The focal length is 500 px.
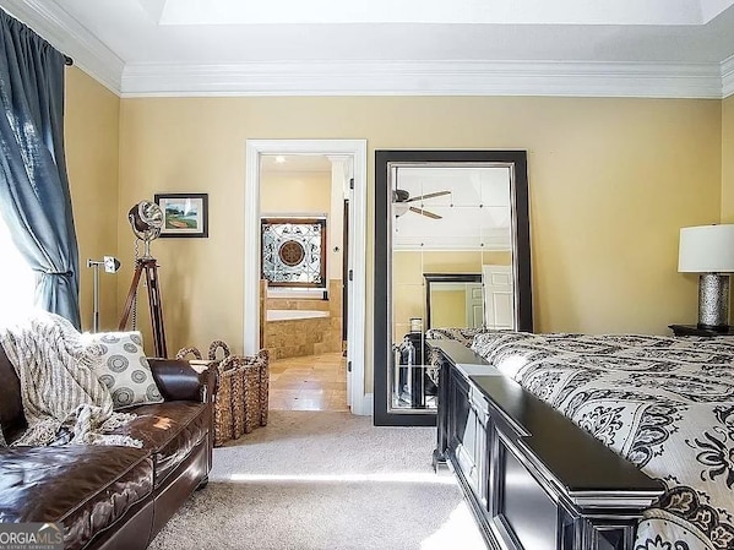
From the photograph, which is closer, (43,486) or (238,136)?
(43,486)

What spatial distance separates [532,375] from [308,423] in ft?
7.51

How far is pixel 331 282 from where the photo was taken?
781 cm

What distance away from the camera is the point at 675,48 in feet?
11.1

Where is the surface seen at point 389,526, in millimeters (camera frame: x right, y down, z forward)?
(95, 1072, 2153)

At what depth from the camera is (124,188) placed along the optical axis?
3879 mm

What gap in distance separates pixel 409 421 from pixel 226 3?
3031 millimetres

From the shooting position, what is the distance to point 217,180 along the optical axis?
3858 millimetres

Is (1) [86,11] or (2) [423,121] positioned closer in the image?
(1) [86,11]

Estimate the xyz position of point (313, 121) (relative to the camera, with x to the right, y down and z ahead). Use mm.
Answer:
(-406, -1155, 3815)

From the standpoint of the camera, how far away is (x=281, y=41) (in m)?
3.38

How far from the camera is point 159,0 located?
10.1 ft

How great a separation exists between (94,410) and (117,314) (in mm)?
2017

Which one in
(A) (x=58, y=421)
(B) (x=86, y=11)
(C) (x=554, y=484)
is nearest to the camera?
(C) (x=554, y=484)

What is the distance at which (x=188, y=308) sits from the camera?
3.87m

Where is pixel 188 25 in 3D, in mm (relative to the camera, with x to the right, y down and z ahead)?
(-1124, -1571, 3189)

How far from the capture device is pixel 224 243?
385 centimetres

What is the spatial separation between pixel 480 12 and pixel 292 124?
1532mm

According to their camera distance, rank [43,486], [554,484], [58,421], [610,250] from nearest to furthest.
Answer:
1. [554,484]
2. [43,486]
3. [58,421]
4. [610,250]

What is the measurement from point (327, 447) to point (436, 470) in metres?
0.75

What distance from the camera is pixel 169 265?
12.7ft

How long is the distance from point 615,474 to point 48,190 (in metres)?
2.98
